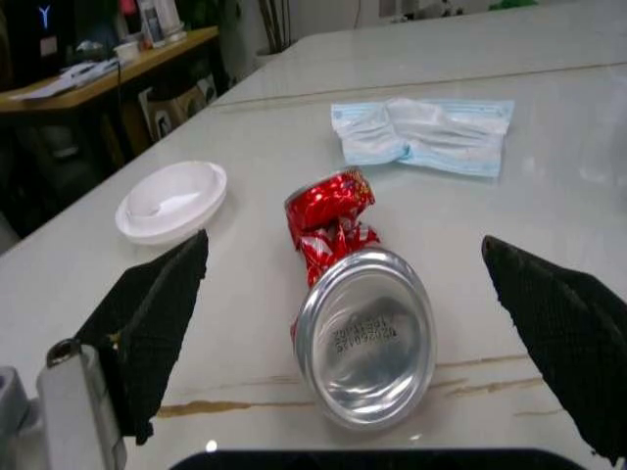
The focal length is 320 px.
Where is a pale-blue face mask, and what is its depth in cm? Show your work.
Position in the image: (456, 136)
Edges: (338, 134), (503, 139)
Apparent size = √((503 - 338)² + (139 - 134)²) = 165 px
Physical size ≈ 14.2 cm
Depth = focal length × physical size / apparent size = 320 × 14.2 / 165 = 27.5 cm
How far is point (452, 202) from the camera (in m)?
0.229
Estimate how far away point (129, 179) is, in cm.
36.0
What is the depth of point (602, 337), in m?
0.070
